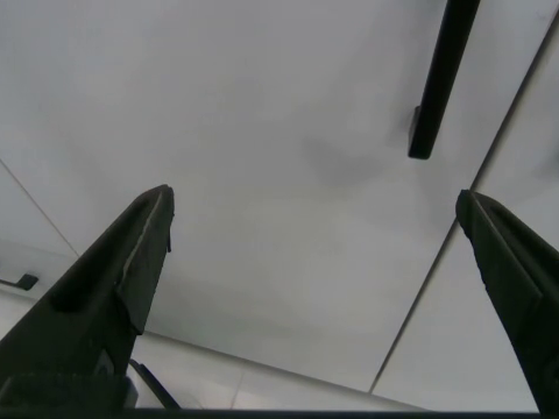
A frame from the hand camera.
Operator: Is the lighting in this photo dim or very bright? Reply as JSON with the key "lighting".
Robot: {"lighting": "dim"}
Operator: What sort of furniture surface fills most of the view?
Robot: White cabinet fronts
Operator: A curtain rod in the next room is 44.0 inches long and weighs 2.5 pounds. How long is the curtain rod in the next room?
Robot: 44.0 inches
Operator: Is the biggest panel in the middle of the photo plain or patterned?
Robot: Plain
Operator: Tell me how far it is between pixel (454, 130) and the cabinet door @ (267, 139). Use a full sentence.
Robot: The Euclidean distance from pixel (454, 130) to the cabinet door @ (267, 139) measures 0.113 metres.
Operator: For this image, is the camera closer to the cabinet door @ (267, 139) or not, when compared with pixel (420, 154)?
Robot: Nope
